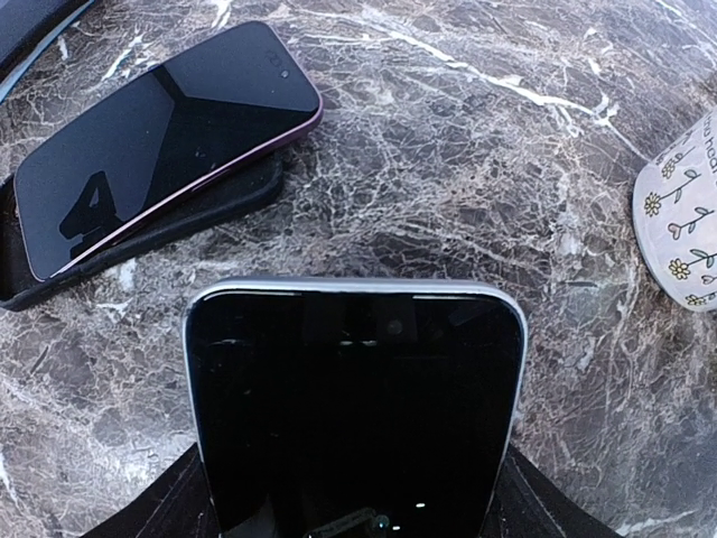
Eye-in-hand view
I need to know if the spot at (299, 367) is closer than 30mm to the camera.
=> nope
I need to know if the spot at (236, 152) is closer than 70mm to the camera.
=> nope
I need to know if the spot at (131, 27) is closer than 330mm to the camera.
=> yep
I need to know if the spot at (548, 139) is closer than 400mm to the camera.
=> yep
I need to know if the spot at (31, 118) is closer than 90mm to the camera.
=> nope
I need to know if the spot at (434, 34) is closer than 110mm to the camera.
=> nope
